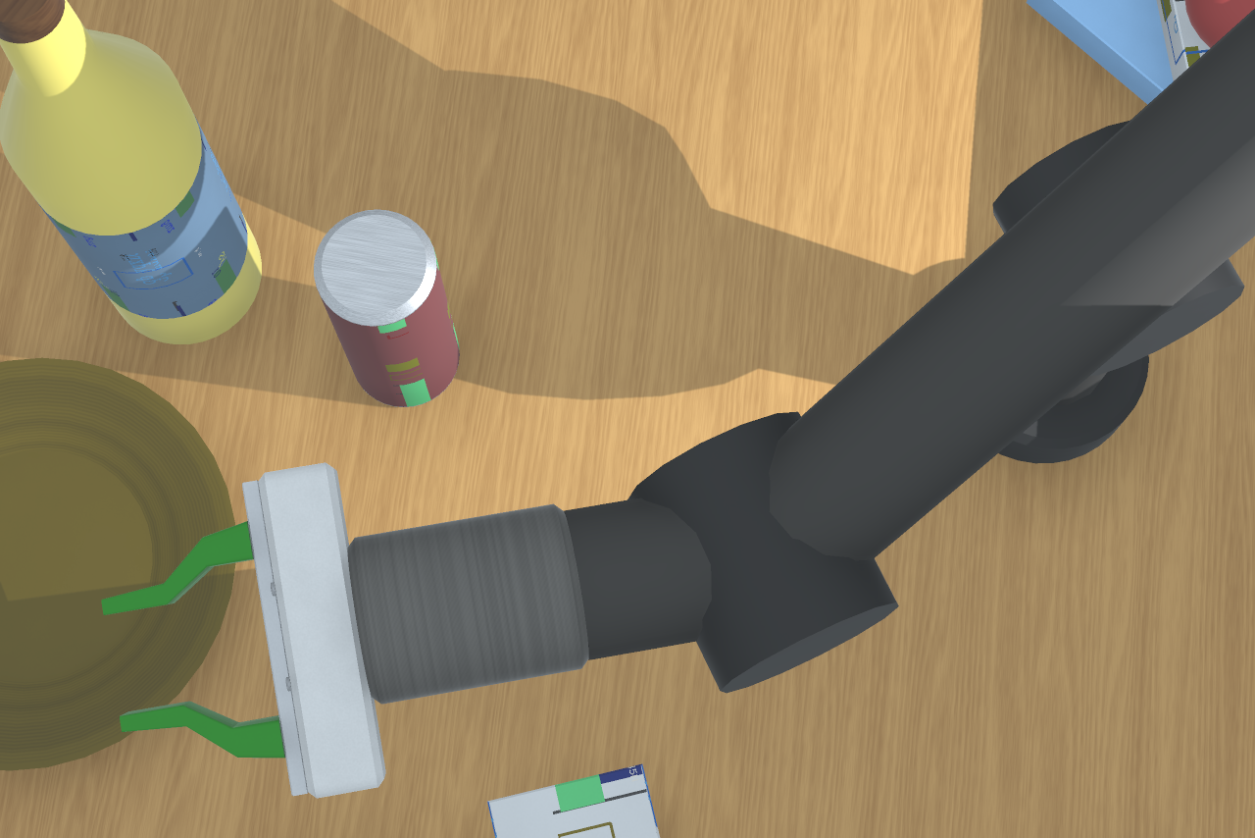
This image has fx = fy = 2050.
true distance the bottle located at (125,174) to the can located at (388,306)	123 mm
the bottle located at (125,174) camera range	824 mm
deeper object, the can located at (388,306) vs pixel (902,310)	pixel (902,310)
pixel (1047,786) camera distance	951 mm
pixel (411,55) depth value	1052 mm
distance camera to pixel (134,192)	833 mm
